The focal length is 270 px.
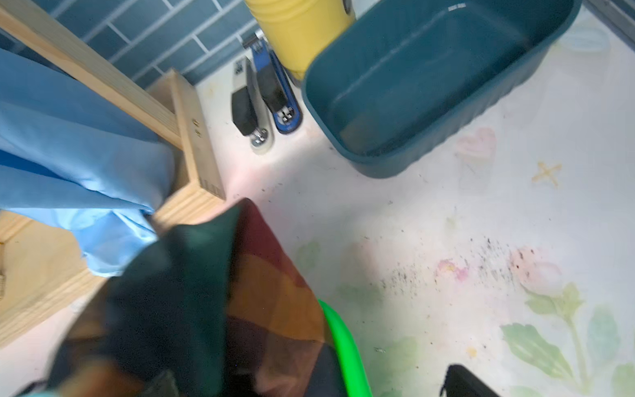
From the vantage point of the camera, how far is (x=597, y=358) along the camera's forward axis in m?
0.220

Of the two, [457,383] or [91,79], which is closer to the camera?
[457,383]

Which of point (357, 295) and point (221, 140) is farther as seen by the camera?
point (221, 140)

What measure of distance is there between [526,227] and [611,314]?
0.276 feet

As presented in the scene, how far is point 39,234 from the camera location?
1.765ft

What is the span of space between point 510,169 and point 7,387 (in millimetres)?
833

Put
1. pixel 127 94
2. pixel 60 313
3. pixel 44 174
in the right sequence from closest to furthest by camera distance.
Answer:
1. pixel 44 174
2. pixel 127 94
3. pixel 60 313

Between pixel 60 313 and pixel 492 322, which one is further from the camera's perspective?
pixel 60 313

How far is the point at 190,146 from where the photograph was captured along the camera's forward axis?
0.388 metres

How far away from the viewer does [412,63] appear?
0.368 meters

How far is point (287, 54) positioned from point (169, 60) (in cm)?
29.0

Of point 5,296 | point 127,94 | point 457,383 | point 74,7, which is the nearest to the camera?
point 457,383

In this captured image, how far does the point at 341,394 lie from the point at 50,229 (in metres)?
0.666

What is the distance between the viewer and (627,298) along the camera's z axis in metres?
0.228

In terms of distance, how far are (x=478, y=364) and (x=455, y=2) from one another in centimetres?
38.4

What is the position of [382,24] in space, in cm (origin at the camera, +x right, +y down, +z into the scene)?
(7.7, -19.4, 35.3)

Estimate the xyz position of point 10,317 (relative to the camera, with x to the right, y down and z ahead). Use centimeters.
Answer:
(-49.9, 17.9, 40.9)

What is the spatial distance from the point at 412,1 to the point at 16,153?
42.4 centimetres

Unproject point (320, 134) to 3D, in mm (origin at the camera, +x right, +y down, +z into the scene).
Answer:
(3, -80, 386)

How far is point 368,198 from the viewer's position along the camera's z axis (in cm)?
32.9

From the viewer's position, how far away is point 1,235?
1.791 feet

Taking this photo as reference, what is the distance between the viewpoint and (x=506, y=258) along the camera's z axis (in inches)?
10.40

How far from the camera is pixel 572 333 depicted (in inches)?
9.05
